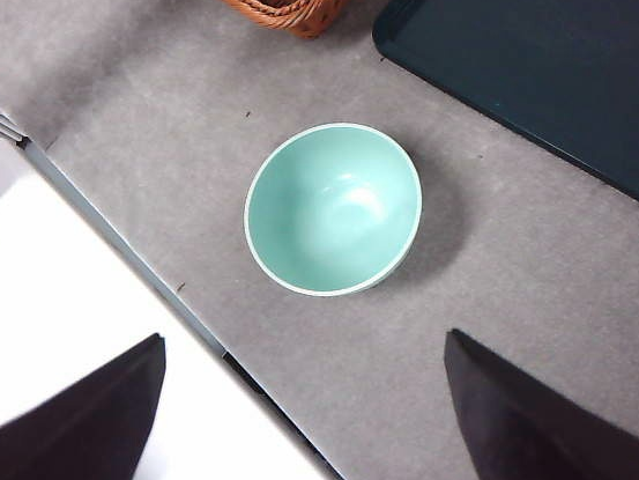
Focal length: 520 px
[request] Need to align with the basket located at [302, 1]: what's my horizontal and vertical correction? Answer in a sentence.
[reply] Depth aside, aligning with the basket needs a move of 0.2 cm left and 8.5 cm up.
[request] Need to align with the dark tray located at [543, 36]: what's my horizontal and vertical correction? Answer in a sentence.
[reply] Depth aside, aligning with the dark tray needs a move of 17.6 cm right and 6.0 cm up.
[request] left or right of the gripper, the teal bowl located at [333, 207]? Answer in a sentence.
[reply] To bring the tool in line with the teal bowl, nudge it right.
